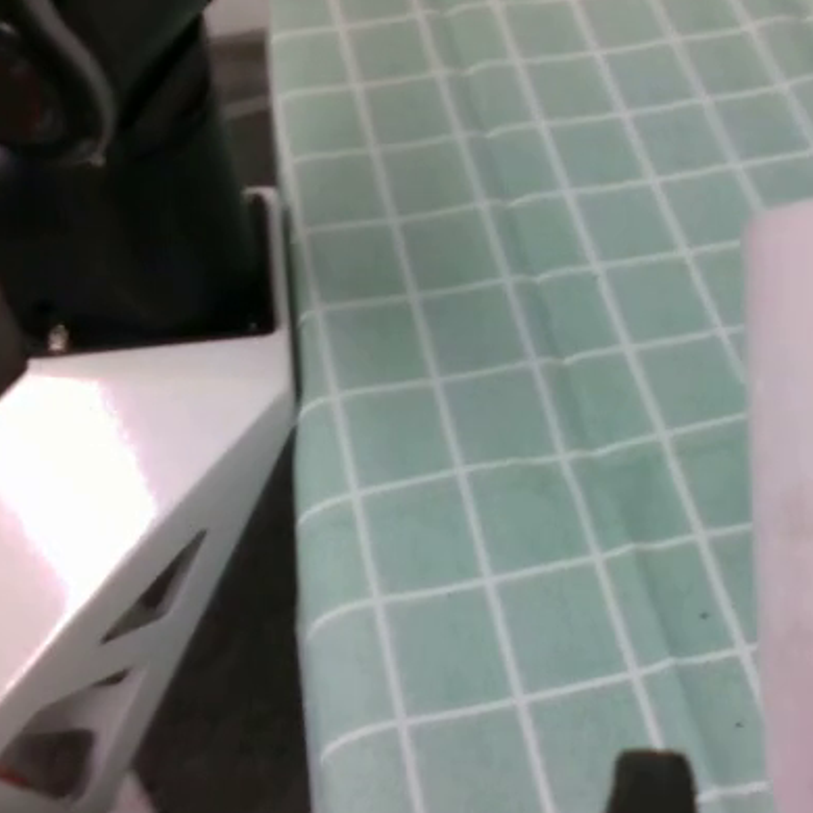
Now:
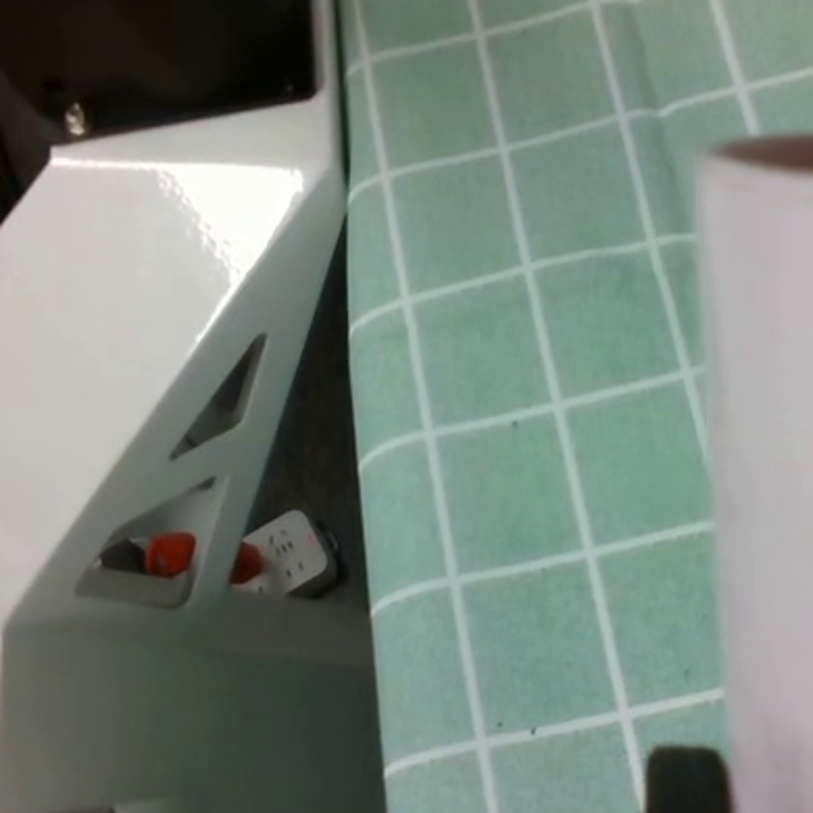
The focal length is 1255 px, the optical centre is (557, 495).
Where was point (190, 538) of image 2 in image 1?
[90, 735]
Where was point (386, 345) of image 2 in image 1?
[337, 529]
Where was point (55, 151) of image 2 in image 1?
[33, 363]
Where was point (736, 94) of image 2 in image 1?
[624, 352]
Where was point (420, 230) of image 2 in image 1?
[366, 439]
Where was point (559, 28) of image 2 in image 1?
[479, 295]
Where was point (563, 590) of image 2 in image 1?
[499, 732]
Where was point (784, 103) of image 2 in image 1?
[662, 359]
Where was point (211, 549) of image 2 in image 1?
[115, 745]
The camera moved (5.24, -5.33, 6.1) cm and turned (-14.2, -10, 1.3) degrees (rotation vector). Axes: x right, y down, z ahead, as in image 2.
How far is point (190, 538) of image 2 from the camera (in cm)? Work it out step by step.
Match in image 1: (90, 735)
Lens distortion: small
With the camera's turn undone = (90, 735) rotated by (14.2, 10, -1.3) degrees = (334, 424)
Shift in x = 334 - 190 = 144 px
Pixels from centre = 334 - 557 = -223 px
Depth = (focal length * move right - pixels from centre * move ahead) / shift = (1255 * 5.24 - (-223) * 6.1) / 144 = (6576.2 - (-1360.3)) / 144 = 7936.5 / 144 = 55.1 cm
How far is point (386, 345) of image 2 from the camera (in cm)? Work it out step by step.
Match in image 1: (337, 529)
Lens distortion: small
With the camera's turn undone = (337, 529) rotated by (14.2, 10, -1.3) degrees = (554, 217)
Shift in x = 554 - 386 = 168 px
Pixels from centre = 554 - 557 = -3 px
Depth = (focal length * move right - pixels from centre * move ahead) / shift = (1255 * 5.24 - (-3) * 6.1) / 168 = (6576.2 - (-18.3)) / 168 = 6594.5 / 168 = 39.3 cm
